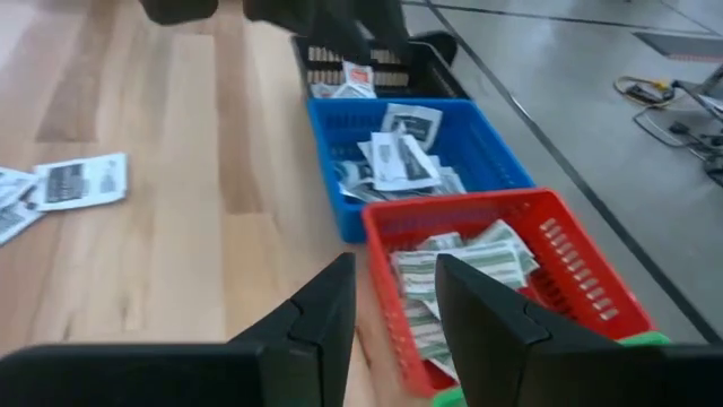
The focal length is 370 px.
Guess how far the small blue plastic bin at (479, 149) is from the lens. In centimetres, please. Answer: 31.6 cm
Is the small blue plastic bin at (479, 149) positioned to the left or right of the gripper in this frame? Answer: right
